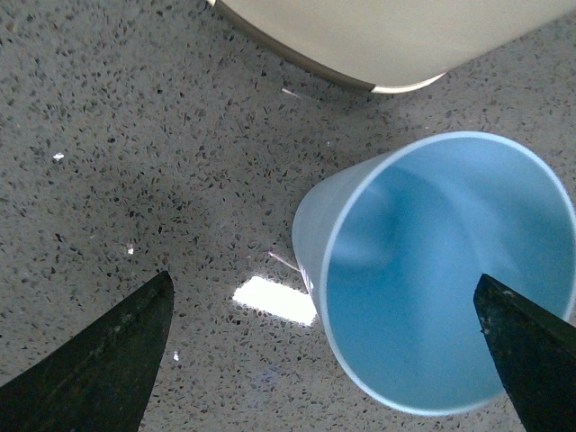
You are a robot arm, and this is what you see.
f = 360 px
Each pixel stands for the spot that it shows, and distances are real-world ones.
From pixel <461, 43> to pixel <531, 164> it is 0.042 meters.
From the viewpoint of this photo, pixel <153, 338> is 0.089 meters away.
Pixel <461, 43> has a depth from the camera of 0.107 meters.
The 3D distance between pixel <535, 292> and pixel <83, 160> comes to 0.171 meters.
Measured from the camera, the farther of pixel <531, 164> and pixel <83, 160> is pixel <83, 160>.
The distance from the camera to pixel <535, 292> comes out to 0.109 meters.
The camera sees pixel <276, 357> at a depth of 0.173 meters.
